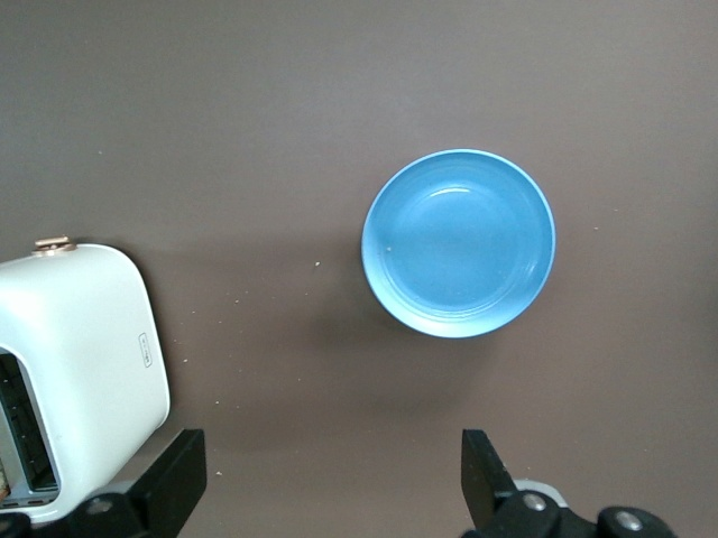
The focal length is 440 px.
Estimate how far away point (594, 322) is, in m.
0.49
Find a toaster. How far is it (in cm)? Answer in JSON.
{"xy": [83, 376], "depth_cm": 36.9}
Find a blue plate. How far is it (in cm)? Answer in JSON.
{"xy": [460, 235], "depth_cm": 46.5}
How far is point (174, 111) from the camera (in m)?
0.45
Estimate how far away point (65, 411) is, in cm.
35.3
